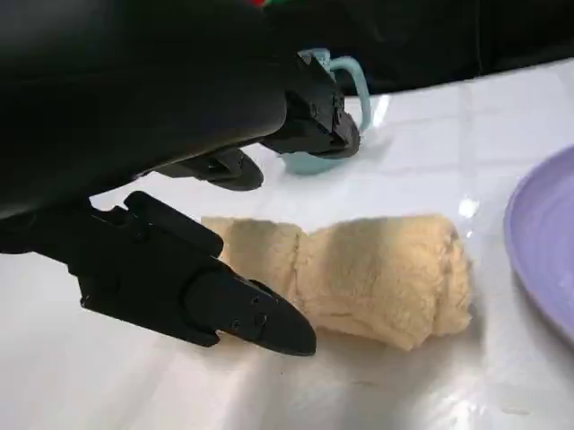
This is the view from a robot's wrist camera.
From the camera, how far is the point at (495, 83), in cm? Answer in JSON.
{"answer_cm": 37.6}

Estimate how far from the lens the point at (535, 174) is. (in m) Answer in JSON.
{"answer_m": 0.206}

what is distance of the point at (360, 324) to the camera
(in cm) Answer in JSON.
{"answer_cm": 16.0}

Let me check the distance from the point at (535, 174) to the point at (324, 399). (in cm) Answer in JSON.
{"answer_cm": 17.6}

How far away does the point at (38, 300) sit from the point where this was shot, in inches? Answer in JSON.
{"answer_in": 14.5}

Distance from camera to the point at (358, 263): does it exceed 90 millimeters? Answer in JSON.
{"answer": true}

